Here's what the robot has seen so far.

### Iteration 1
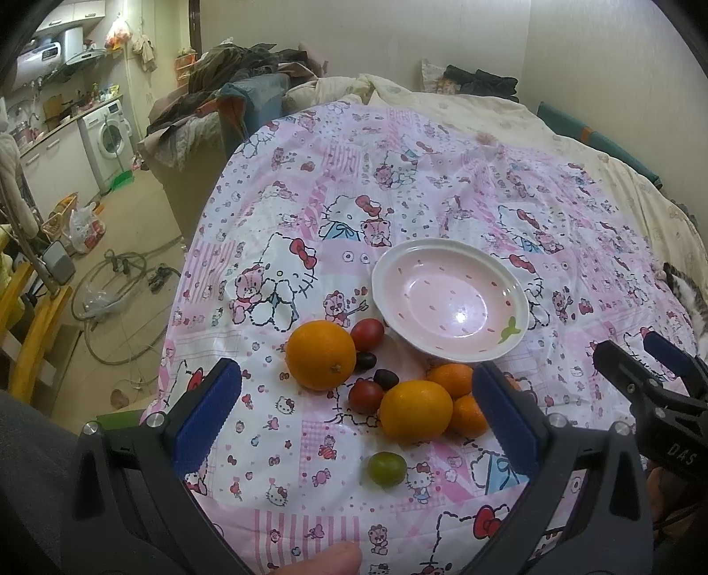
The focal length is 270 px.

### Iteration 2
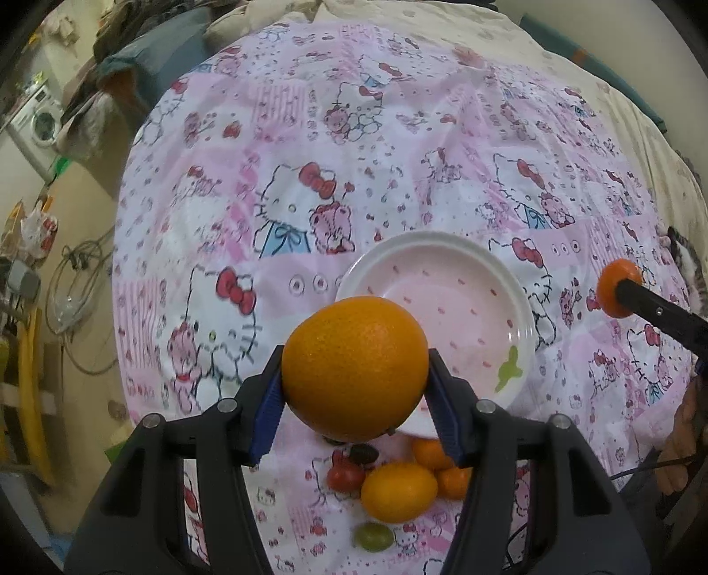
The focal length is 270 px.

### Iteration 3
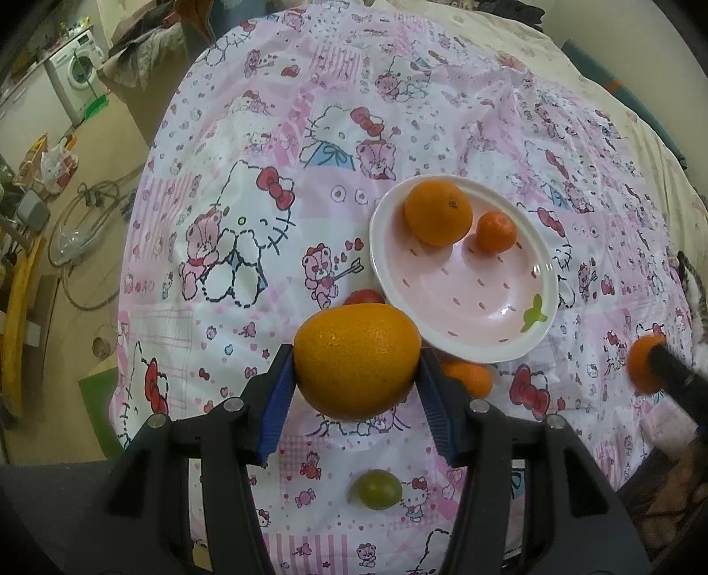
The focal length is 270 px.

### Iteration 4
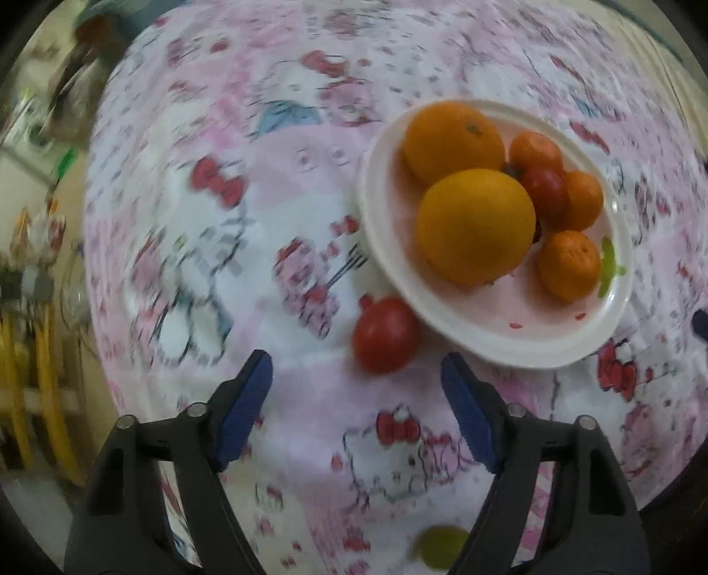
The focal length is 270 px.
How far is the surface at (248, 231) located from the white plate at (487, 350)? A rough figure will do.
about 140 millimetres
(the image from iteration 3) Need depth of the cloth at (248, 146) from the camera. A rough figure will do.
about 235 millimetres
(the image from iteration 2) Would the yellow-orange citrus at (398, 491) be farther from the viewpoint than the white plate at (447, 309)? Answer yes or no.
no
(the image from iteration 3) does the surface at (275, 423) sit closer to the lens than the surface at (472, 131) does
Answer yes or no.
yes
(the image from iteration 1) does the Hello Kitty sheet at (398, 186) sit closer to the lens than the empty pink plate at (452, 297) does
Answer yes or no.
no
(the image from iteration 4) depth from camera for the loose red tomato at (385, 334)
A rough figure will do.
about 121 millimetres
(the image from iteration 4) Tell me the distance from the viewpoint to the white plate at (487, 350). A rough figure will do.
about 111 millimetres
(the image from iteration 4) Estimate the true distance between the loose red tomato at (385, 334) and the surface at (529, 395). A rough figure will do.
about 99 millimetres
